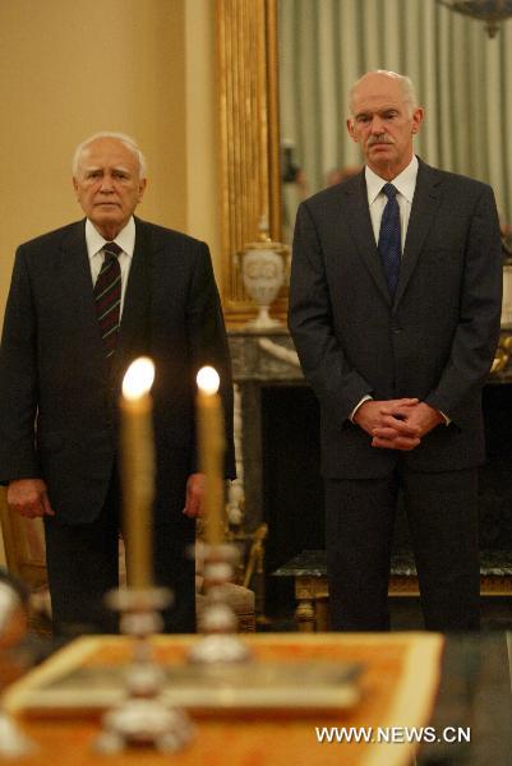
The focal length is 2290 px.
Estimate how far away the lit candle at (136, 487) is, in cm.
200.2
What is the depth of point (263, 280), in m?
9.02
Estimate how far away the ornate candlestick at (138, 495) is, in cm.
202.6
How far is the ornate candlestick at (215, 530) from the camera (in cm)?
240.8
